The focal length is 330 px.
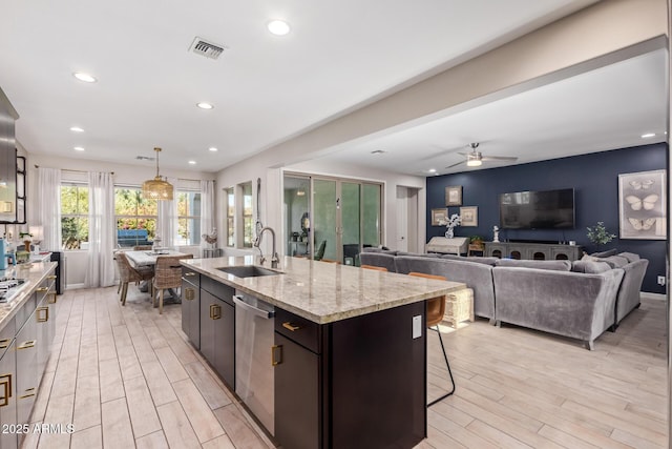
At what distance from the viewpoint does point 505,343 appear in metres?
3.39

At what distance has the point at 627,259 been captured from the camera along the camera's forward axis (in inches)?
173

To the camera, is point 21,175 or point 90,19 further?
point 21,175

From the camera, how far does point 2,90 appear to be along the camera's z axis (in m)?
3.14

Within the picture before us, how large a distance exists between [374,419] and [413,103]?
8.49 ft

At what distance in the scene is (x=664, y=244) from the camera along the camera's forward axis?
5367 mm

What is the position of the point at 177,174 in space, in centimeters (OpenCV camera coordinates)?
(-358, -114, 741)

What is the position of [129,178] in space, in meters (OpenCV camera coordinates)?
(-4.29, -0.96, 6.80)

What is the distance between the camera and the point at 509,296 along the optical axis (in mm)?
3752

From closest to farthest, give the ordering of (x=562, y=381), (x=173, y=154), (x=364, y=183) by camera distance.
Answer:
1. (x=562, y=381)
2. (x=173, y=154)
3. (x=364, y=183)

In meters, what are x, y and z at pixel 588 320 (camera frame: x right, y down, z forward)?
(2.46, 0.93, 3.19)

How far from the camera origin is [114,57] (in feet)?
8.38

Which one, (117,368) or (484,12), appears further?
(117,368)

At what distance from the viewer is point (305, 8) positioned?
6.59 ft

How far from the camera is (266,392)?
1.87 metres

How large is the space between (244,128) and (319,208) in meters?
2.74

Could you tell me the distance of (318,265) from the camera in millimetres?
3170

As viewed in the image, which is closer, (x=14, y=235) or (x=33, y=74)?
(x=33, y=74)

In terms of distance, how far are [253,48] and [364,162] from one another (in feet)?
15.3

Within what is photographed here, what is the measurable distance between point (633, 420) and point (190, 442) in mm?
2733

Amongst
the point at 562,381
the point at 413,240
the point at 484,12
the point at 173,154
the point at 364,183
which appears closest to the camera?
the point at 484,12

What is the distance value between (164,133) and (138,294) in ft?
9.67

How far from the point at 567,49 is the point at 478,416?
2398 millimetres
